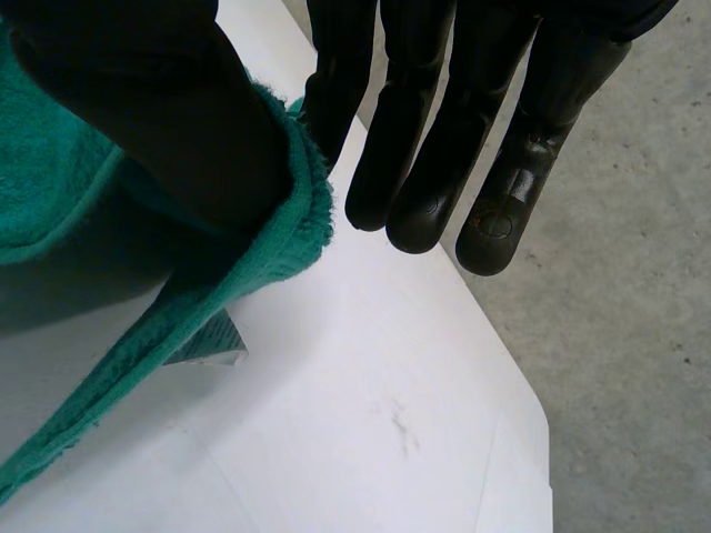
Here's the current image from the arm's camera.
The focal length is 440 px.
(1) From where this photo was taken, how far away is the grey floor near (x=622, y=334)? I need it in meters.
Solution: 0.628 m
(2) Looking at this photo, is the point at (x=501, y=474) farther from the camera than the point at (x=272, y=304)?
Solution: yes
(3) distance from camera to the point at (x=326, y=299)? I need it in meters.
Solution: 0.363 m
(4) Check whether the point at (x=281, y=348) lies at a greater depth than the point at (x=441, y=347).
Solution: no
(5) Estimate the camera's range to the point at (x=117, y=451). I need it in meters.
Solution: 0.186 m
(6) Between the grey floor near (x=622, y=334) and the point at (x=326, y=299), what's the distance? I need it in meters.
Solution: 0.496 m
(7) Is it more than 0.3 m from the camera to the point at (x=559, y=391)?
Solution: yes
